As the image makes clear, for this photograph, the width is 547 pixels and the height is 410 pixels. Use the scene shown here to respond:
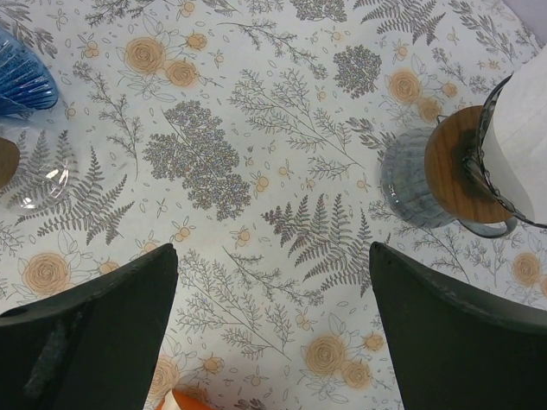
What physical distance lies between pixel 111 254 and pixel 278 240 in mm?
167

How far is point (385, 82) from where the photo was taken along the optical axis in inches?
15.29

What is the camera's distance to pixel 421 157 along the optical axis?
0.32 metres

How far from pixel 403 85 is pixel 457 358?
37.5 centimetres

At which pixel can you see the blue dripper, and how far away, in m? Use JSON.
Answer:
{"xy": [17, 76], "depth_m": 0.326}

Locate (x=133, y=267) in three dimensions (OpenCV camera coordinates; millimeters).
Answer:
(-46, 21, 112)

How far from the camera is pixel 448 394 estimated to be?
81mm

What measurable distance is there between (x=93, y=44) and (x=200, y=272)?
25.6 cm

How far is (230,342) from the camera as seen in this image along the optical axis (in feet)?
1.13

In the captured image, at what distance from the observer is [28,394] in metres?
0.06

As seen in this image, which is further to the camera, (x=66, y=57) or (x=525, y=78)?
(x=66, y=57)

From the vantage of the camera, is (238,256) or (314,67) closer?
(238,256)

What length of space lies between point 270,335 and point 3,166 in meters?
0.27

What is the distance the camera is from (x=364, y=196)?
375 mm

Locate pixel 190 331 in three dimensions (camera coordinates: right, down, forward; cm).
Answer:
(-8.3, 12.8, 33.8)

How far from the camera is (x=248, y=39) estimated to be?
368mm

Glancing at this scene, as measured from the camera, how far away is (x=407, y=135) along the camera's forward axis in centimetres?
35.9

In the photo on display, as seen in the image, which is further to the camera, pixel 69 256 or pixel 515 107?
pixel 69 256
